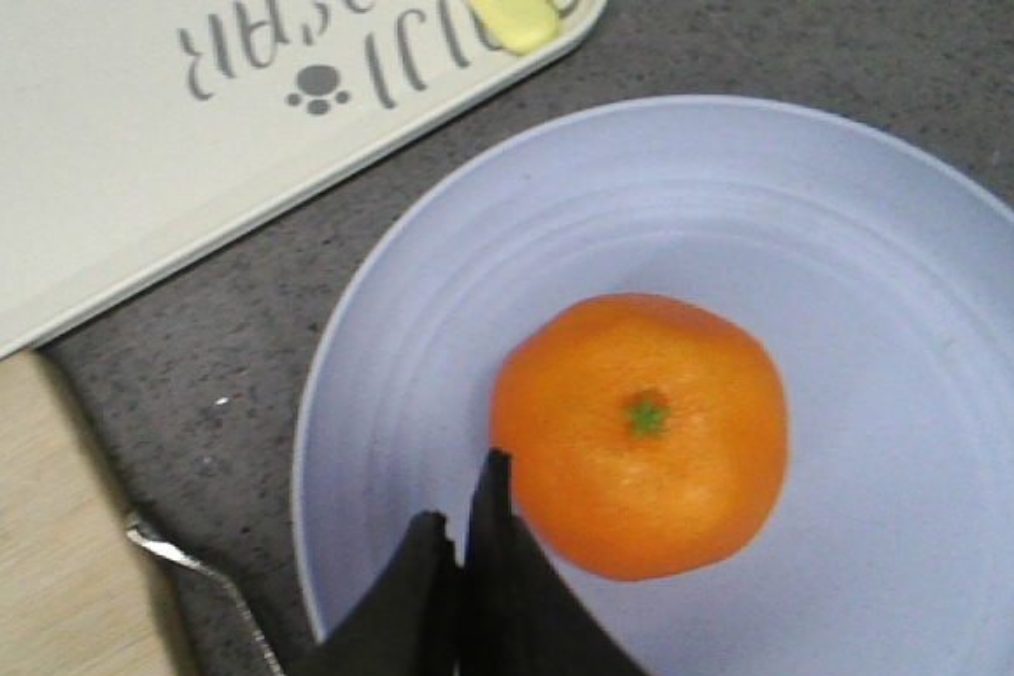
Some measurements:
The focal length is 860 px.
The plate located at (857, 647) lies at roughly 23.2 centimetres from the camera.
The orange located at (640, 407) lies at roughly 19.5 centimetres from the camera.
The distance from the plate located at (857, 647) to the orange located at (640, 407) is 9.9 centimetres.
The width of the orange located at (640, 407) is 7.0 centimetres.
